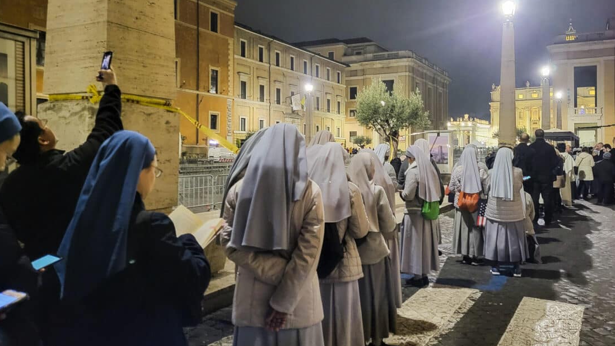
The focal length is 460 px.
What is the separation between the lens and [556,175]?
1136cm

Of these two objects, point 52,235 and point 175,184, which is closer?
point 52,235

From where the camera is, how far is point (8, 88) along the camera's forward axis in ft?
15.4

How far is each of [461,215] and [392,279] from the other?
3213 mm

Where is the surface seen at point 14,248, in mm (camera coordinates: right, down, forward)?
(-1031, 264, 1631)

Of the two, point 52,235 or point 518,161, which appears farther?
point 518,161

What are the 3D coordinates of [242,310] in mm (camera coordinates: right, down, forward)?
(-351, 738, 2486)

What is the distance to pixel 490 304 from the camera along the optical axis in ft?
17.2

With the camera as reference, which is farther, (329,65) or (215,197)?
(329,65)

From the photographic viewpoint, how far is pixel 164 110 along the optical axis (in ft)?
15.6

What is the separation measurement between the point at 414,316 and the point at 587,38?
52.9 meters

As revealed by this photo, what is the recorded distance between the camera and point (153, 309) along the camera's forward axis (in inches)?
72.8

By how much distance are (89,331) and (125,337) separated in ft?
0.45

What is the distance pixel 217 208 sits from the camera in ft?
35.4

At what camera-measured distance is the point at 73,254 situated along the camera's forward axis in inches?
67.8

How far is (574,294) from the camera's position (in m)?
5.62

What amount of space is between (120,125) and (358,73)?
60.8 metres

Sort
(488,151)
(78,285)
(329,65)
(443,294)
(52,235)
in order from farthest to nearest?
1. (329,65)
2. (488,151)
3. (443,294)
4. (52,235)
5. (78,285)

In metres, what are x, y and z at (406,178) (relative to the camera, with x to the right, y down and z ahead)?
(1.30, 0.07, 6.05)

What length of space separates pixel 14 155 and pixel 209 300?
117 inches

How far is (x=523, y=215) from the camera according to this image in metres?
6.41

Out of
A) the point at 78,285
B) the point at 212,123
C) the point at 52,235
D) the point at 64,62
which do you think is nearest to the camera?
the point at 78,285

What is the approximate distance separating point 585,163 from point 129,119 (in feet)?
52.3
